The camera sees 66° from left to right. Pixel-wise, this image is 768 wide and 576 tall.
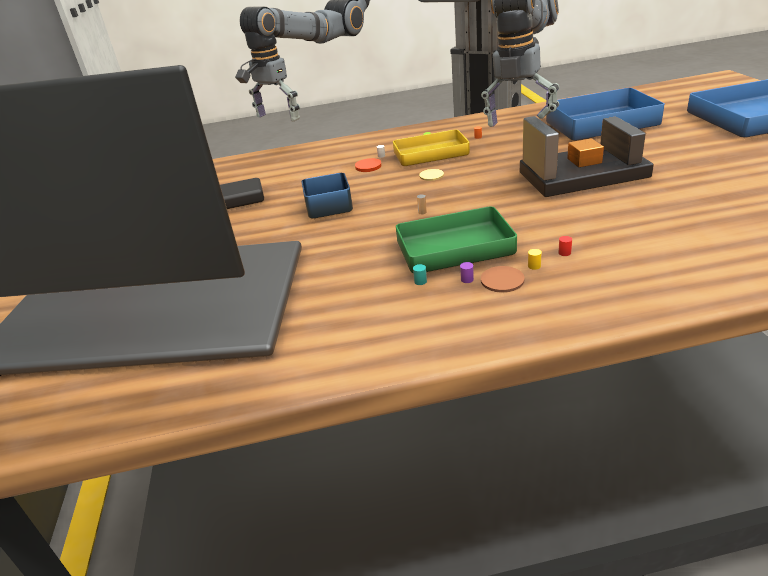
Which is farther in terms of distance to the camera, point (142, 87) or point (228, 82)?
point (228, 82)

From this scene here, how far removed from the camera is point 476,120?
4.980ft

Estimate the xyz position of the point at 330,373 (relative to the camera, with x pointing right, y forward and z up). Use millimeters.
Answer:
(-70, 772, -112)

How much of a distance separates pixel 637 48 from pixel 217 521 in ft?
17.144

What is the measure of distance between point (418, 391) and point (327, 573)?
0.623m

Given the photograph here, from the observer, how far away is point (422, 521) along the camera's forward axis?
4.070 ft

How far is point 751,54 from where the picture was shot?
4.652 m

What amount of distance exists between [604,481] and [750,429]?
379 millimetres

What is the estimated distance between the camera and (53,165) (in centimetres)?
66.2

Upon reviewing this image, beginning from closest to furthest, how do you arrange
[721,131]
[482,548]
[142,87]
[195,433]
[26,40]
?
[142,87], [195,433], [482,548], [721,131], [26,40]

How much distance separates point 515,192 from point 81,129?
0.778 meters

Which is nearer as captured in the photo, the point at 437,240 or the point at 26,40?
the point at 437,240

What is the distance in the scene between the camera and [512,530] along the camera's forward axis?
1201mm

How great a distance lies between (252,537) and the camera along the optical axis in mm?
1254

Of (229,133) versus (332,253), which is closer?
(332,253)

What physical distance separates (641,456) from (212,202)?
1.106 m

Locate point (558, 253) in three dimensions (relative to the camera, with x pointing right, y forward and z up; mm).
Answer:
(282, 952, 56)

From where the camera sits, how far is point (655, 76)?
4.458 meters

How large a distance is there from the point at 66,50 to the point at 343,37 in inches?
102.62

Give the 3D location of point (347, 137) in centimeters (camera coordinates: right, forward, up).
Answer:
(-9.4, 151.9, 38.9)

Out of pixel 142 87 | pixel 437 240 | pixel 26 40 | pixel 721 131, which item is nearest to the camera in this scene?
pixel 142 87

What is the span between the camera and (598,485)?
1.266 meters

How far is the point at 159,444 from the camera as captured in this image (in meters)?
0.716
